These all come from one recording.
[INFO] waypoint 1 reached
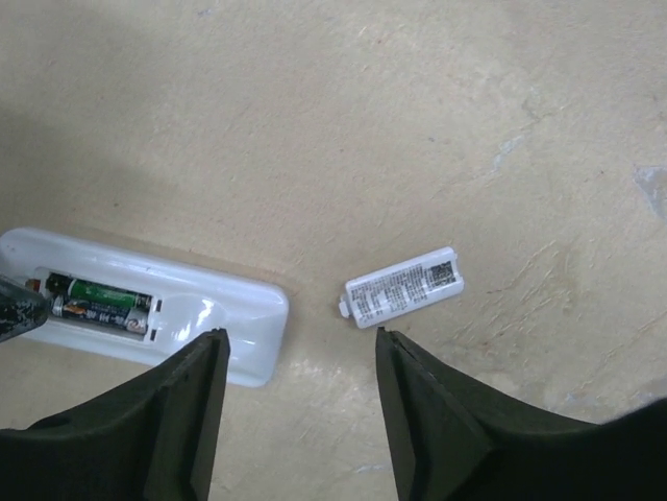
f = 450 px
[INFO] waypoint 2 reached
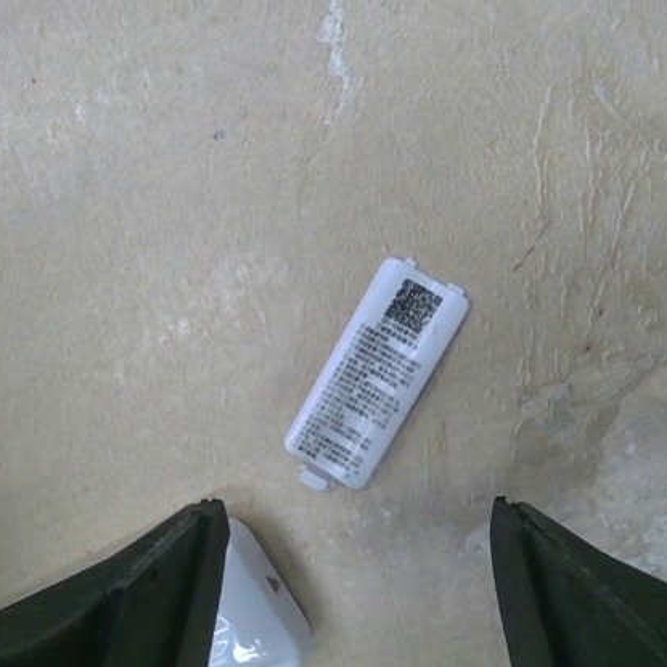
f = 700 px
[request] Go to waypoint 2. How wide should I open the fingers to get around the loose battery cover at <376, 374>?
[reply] roughly 2.4 centimeters
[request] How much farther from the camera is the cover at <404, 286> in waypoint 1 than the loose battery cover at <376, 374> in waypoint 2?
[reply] 4.2 centimeters
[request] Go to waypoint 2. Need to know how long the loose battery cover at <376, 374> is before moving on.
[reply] roughly 5.7 centimeters
